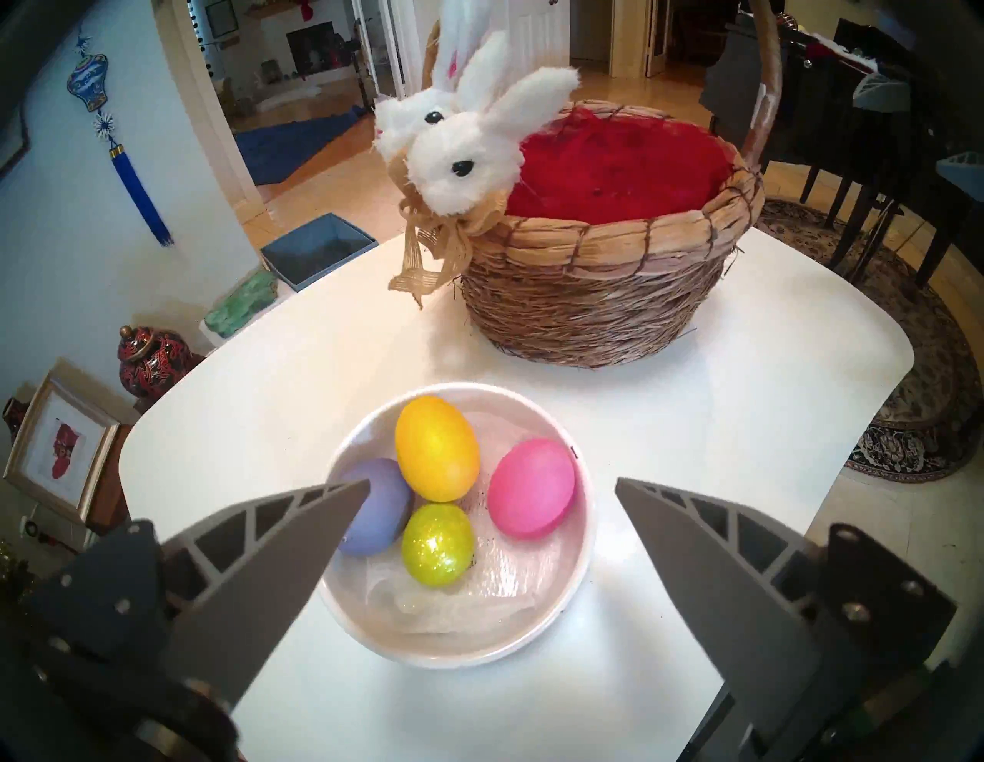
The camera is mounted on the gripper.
Q1. If the image were rotated 90 degrees clockwise, would the pink egg located at (532, 486) be below or above the purple egg located at (380, 505)?
A1. below

Q2. Sliding the pink egg located at (532, 486) straight sideways in the image until it meets the purple egg located at (380, 505), which direction would it travel: left or right?
A2. left

